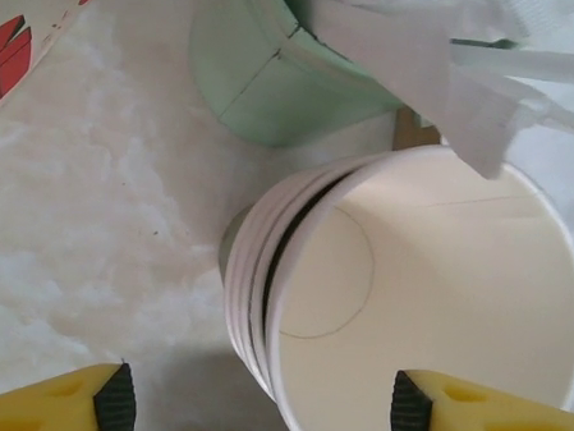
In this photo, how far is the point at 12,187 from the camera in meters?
0.256

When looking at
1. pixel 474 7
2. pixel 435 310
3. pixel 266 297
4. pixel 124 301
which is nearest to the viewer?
pixel 474 7

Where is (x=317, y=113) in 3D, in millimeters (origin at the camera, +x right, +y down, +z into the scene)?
(12, -40, 197)

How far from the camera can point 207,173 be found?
0.284m

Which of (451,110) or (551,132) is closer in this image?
(451,110)

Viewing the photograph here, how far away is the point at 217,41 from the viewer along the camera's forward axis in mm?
198

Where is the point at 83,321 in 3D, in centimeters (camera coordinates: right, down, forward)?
(-11.0, 5.7, 26.7)

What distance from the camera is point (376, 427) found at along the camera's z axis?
15.7 cm

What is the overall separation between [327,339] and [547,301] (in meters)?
0.099

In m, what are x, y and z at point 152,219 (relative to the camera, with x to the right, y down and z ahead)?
(-0.075, 0.002, 0.276)

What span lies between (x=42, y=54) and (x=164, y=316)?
153 mm

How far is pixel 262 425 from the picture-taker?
0.295 m

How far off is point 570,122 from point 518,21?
0.032 metres

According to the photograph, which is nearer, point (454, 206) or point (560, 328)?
point (560, 328)

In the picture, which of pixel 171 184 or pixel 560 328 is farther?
pixel 171 184

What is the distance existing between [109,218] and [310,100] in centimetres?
14.4

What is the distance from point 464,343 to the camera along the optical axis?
174mm

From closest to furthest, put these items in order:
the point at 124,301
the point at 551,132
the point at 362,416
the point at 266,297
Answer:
the point at 266,297 < the point at 362,416 < the point at 124,301 < the point at 551,132

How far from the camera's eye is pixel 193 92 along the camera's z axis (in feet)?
0.923

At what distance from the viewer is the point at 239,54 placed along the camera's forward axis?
18.1 cm

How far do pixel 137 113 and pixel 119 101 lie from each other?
0.037 feet

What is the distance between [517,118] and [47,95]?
246mm

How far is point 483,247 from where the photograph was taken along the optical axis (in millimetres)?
166
